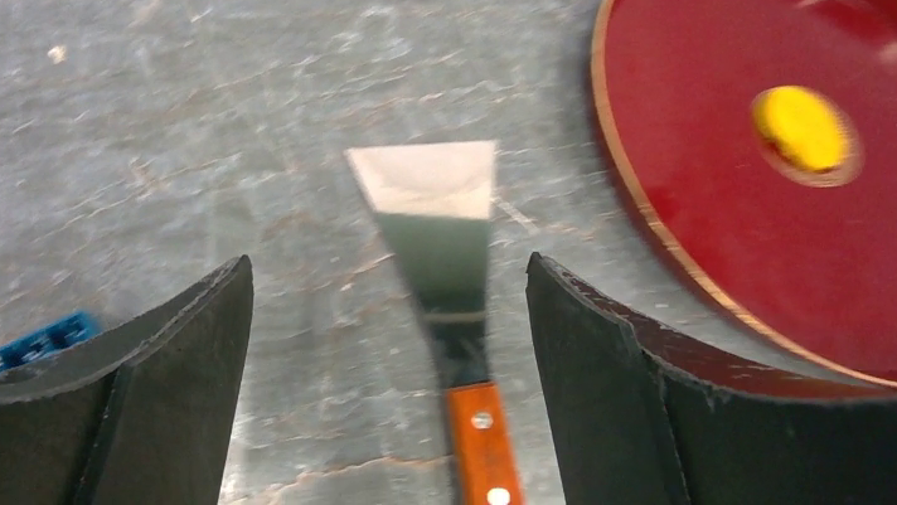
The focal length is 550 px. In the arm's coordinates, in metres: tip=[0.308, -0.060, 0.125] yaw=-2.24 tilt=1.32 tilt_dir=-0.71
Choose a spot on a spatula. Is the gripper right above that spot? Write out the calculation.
Spatula: at (423, 180)
Spot straight below the gripper: (361, 345)
Error right in the image ≈ 0.030 m
Error up in the image ≈ 0.085 m
Image right, in the arm's axes = (cos(yaw), sin(yaw)) = (cos(-2.24), sin(-2.24)) = (-0.620, -0.784)
Image up, in the arm's axes = (-sin(yaw), cos(yaw)) = (0.784, -0.620)
Move = error right * image right + error up * image up = 0.030 * (-0.620, -0.784) + 0.085 * (0.784, -0.620) = (0.048, -0.076) m
New position = tip + move = (0.308, -0.060) + (0.048, -0.076) = (0.356, -0.136) m
Distance to move = sqrt(0.048^2 + (-0.076)^2) = 0.090 m
Lined up (within 0.02 m)? 0.090 >= 0.02, so no
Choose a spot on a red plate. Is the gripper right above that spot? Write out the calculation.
Red plate: at (746, 10)
Spot straight below the gripper: (361, 345)
Error right in the image ≈ 0.255 m
Error up in the image ≈ 0.227 m
Image right, in the arm's axes = (cos(yaw), sin(yaw)) = (cos(-2.24), sin(-2.24)) = (-0.620, -0.784)
Image up, in the arm's axes = (-sin(yaw), cos(yaw)) = (0.784, -0.620)
Move = error right * image right + error up * image up = 0.255 * (-0.620, -0.784) + 0.227 * (0.784, -0.620) = (0.020, -0.341) m
New position = tip + move = (0.308, -0.060) + (0.020, -0.341) = (0.328, -0.401) m
Distance to move = sqrt(0.020^2 + (-0.341)^2) = 0.342 m
Lined up (within 0.02 m)? 0.342 >= 0.02, so no
